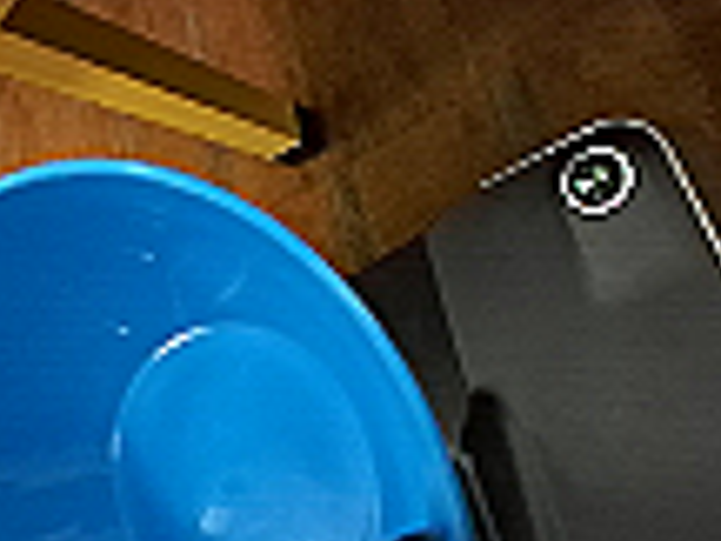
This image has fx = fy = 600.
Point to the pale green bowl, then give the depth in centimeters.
I can't tell, because I don't see any pale green bowl.

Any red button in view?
no

Find a blue bowl and give the pixel.
(x=103, y=404)

closer to camera: point (x=130, y=217) or point (x=70, y=350)? Reply in plain English.
Comparing point (x=130, y=217) with point (x=70, y=350), the nearer to the camera is point (x=130, y=217).

